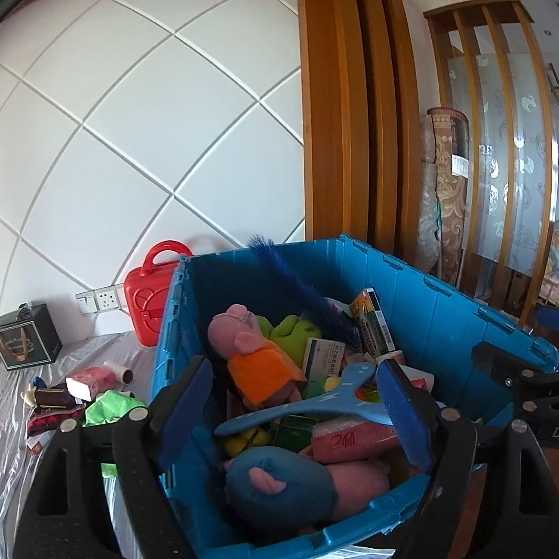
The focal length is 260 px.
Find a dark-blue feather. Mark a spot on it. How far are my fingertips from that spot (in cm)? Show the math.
Where the fingertips would meet: at (291, 358), depth ≈ 13.1 cm
Dark-blue feather: at (305, 292), depth ≈ 49.2 cm
Ahead = object depth - fingertip depth = 49.2 - 13.1 = 36.1 cm
Right of the fingertips ≈ 2.6 cm
Down from the fingertips ≈ -3.0 cm
Distance = √(ahead² + right² + down²) = √(36.1² + 2.6² + (-3.0)²) = 36.3 cm
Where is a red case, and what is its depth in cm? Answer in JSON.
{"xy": [150, 301], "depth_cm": 62.9}
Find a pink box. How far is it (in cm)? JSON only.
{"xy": [91, 381], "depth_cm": 45.6}
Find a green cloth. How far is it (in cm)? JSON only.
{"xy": [112, 409], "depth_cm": 43.4}
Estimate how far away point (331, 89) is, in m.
0.653
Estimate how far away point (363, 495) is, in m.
0.187
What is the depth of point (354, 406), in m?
0.245
